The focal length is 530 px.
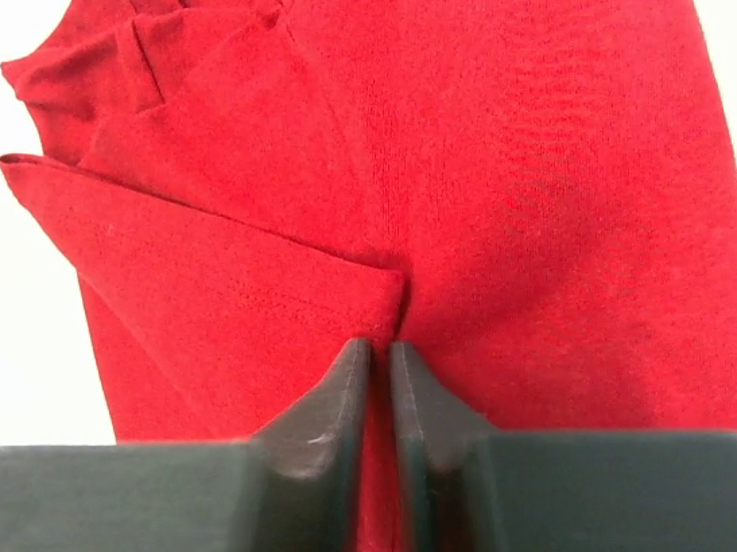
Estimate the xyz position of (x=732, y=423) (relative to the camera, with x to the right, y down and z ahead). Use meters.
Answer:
(0.091, 0.037, 0.129)

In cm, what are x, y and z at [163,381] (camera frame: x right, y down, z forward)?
(-8.0, 4.1, 21.0)

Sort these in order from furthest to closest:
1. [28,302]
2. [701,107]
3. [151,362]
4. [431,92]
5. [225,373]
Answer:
[28,302]
[151,362]
[225,373]
[431,92]
[701,107]

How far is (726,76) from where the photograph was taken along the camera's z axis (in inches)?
5.29

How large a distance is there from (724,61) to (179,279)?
182 millimetres

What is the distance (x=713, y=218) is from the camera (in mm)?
129

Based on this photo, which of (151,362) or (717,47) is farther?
(151,362)

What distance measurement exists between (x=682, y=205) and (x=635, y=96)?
0.098 feet

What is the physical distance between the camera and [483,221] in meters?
0.142

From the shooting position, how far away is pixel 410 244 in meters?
0.158

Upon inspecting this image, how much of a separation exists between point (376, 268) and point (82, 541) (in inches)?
5.25

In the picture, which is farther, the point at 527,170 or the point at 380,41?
the point at 380,41

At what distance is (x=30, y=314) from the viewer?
0.815 feet

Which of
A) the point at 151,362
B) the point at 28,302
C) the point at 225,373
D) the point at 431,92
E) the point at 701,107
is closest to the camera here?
the point at 701,107

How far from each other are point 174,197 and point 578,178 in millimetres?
144

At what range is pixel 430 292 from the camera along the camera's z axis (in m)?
0.150

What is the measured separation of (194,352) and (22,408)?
0.406 feet

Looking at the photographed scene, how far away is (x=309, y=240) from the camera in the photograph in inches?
7.06

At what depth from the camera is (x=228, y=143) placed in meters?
0.194

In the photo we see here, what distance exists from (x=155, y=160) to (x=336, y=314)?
3.85 inches

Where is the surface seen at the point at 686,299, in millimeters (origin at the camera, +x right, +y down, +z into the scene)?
(80, 6, 130)

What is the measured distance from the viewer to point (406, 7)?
0.157 metres

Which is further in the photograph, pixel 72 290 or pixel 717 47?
pixel 72 290
